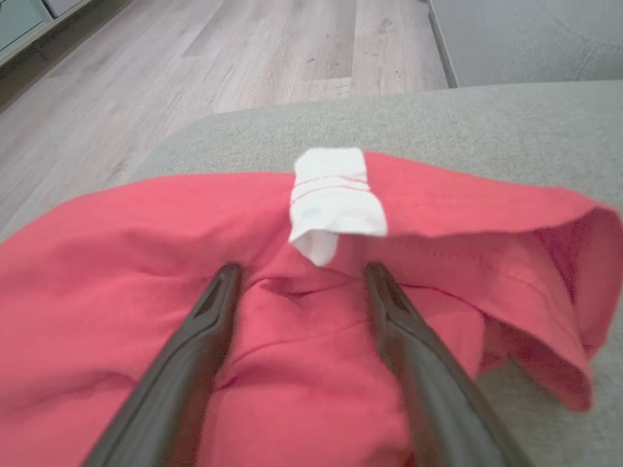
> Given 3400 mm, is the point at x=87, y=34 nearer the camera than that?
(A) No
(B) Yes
B
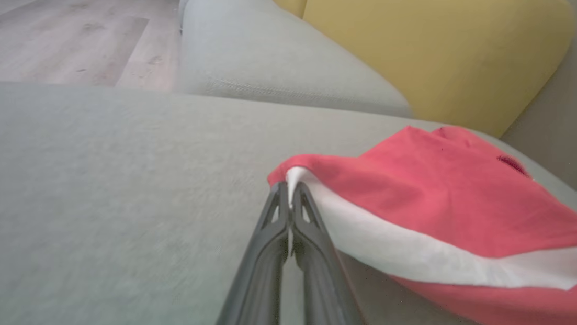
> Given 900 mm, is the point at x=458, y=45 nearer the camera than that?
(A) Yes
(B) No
A
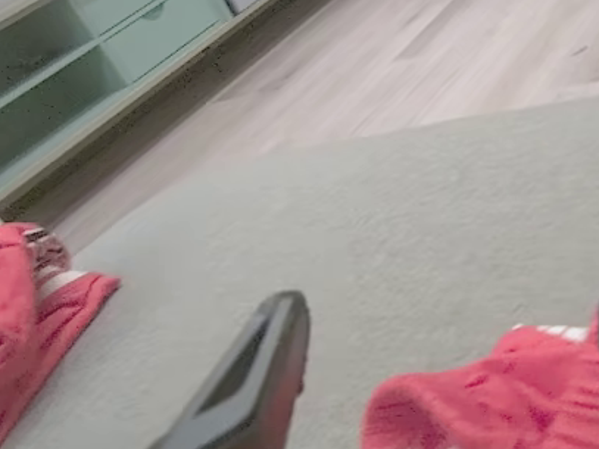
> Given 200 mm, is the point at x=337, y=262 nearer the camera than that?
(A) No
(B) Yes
A
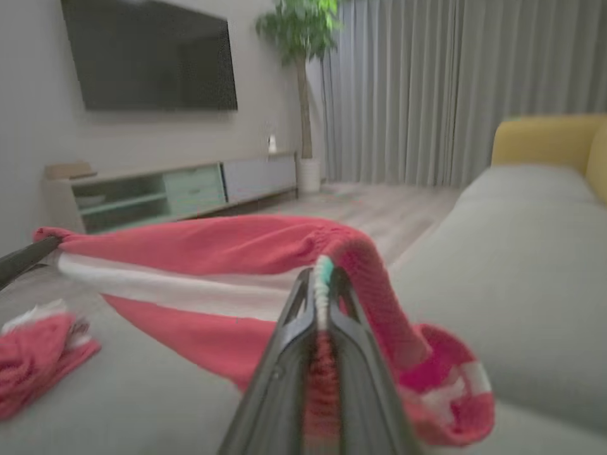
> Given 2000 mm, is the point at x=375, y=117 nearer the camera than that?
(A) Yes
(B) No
B
